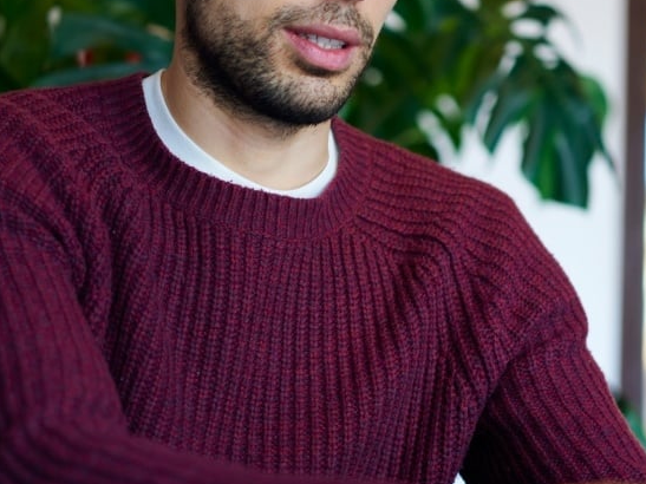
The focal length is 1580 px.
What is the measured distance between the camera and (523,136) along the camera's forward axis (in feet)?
8.06

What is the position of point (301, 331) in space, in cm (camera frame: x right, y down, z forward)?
(-2, 8, 146)

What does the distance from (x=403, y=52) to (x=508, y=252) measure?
0.88m

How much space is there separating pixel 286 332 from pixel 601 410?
12.0 inches

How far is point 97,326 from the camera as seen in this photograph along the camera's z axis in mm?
1375

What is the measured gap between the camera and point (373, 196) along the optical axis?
1.59 meters

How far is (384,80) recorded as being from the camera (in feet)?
7.97

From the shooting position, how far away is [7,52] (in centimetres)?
212

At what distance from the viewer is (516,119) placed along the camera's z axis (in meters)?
2.41

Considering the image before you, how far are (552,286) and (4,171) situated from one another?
0.56 meters

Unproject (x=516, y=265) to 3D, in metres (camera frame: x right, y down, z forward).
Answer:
(0.19, 0.02, 1.55)

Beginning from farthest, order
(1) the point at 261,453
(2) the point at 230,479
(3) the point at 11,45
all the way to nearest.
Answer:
1. (3) the point at 11,45
2. (1) the point at 261,453
3. (2) the point at 230,479

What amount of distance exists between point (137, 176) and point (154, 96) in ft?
0.38

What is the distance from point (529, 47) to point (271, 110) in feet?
3.25

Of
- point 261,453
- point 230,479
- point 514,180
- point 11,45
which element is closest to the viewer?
point 230,479

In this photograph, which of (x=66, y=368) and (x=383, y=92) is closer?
(x=66, y=368)

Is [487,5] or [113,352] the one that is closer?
[113,352]

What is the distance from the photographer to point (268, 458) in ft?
4.61

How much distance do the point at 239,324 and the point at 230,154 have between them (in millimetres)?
188

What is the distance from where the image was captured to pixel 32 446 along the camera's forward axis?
95 centimetres

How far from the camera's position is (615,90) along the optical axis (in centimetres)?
336

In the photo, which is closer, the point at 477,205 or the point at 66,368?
the point at 66,368

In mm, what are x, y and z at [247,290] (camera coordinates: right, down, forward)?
(-69, 45, 1452)
